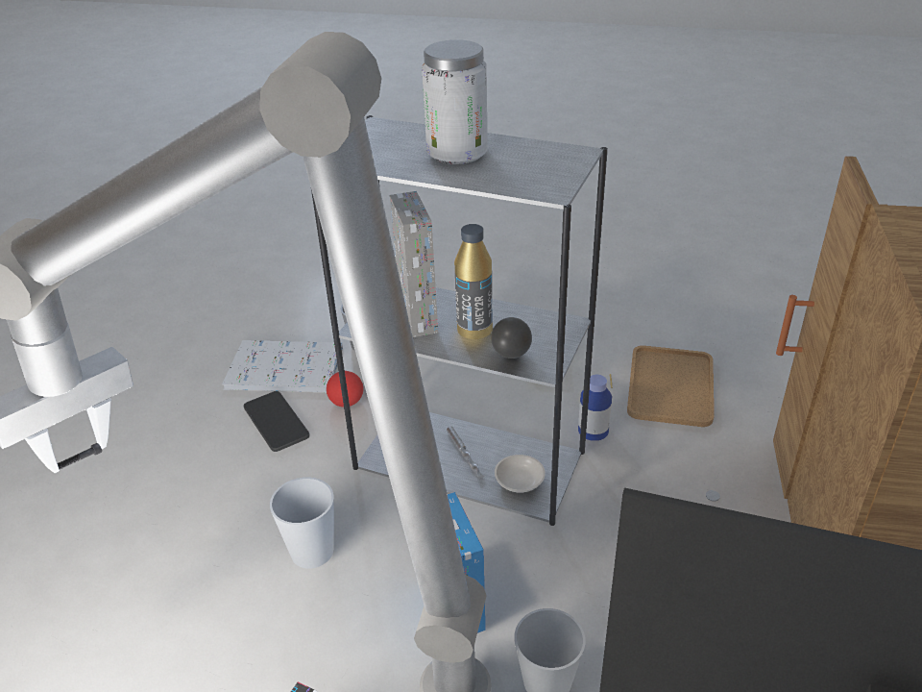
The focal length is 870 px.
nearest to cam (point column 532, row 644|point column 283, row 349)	point column 532, row 644
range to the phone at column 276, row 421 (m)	1.51
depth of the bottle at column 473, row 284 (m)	1.18
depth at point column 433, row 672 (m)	1.04
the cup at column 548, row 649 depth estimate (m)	1.12
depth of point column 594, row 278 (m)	1.22
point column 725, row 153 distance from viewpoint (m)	2.32
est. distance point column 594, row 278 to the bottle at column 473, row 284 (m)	0.17
